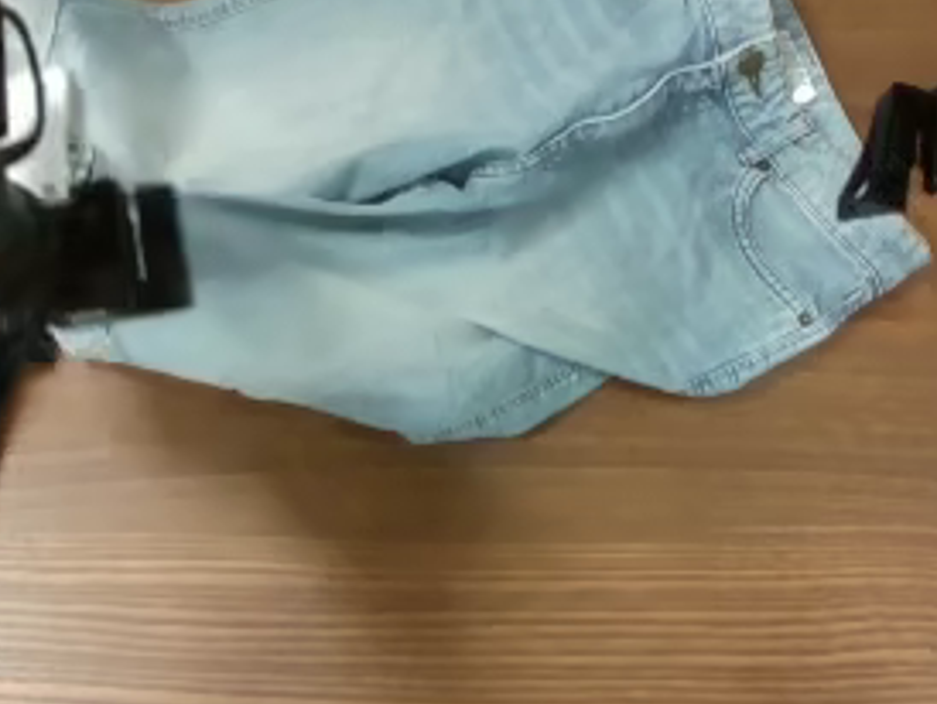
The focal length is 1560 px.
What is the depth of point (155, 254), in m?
0.775
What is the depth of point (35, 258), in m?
0.710
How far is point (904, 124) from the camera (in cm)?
83.2
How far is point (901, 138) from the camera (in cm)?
82.9
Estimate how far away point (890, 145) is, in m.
0.825
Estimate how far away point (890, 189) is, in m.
0.826
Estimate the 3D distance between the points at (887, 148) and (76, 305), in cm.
42.5
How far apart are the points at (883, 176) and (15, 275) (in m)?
0.444
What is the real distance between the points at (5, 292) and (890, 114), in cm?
46.2
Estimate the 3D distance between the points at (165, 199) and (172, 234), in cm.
2.1
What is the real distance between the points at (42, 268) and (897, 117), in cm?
44.7
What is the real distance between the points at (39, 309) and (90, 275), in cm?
3.0
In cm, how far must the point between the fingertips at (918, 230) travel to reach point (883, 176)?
9.9
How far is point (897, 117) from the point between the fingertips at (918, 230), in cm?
10.2
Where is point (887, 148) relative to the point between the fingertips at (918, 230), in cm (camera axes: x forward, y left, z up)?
-9.0, 4.1, 3.2
